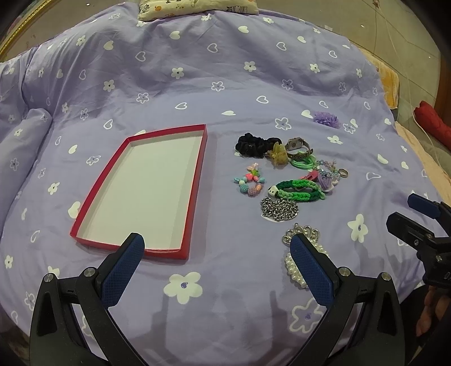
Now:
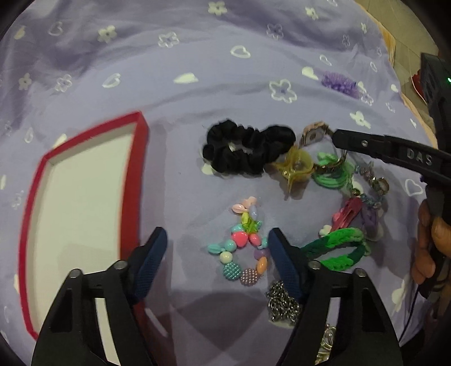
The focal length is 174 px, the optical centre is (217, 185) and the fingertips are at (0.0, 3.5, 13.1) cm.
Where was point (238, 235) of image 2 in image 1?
[248, 175]
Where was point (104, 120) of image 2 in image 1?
[179, 126]
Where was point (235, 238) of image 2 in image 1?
[247, 176]
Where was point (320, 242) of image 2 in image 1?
[288, 182]
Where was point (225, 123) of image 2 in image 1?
[247, 134]
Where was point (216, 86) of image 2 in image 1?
[245, 118]
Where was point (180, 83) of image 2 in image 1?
[225, 115]
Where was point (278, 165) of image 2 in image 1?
[270, 152]
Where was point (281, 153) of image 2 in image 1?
[272, 147]
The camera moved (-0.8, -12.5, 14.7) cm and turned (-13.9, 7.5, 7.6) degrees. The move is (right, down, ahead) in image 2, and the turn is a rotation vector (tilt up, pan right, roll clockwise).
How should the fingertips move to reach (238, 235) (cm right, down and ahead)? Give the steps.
Same point in image 1: (248, 175)
Lens distortion: small
Corrected for the turn = (248, 175) rotated by (13.9, -7.5, -7.6) degrees = (221, 129)
Parallax in y = 129 - 235 = -106 px
Pixels from centre = 129 - 185 = -56 px
Depth = (focal length · move down - pixels from centre · move ahead) / parallax = (174 · (-12.5) - (-56) · 14.7) / (-106) = (-2175 - (-823.2)) / (-106) = -1351.8 / (-106) = 12.8 cm
Right of the camera ≈ 1.6 cm
Down from the camera ≈ 3.9 cm
Offset = (right, down, depth) - fingertips = (1.6, 3.9, 12.8) - (0.0, 3.5, 13.1) = (1.6, 0.4, -0.3) cm
Would closing now pinch that exact spot? yes
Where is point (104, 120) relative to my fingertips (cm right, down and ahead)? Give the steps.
Same point in image 1: (179, 126)
Lens distortion: too large to triangulate
Estimated depth ≈ 20.2 cm
Right of the camera ≈ -16.5 cm
Down from the camera ≈ -9.3 cm
Offset = (right, down, depth) - fingertips = (-16.5, -9.3, 20.2) - (0.0, 3.5, 13.1) = (-16.5, -12.8, 7.1) cm
Would closing now pinch that exact spot? no
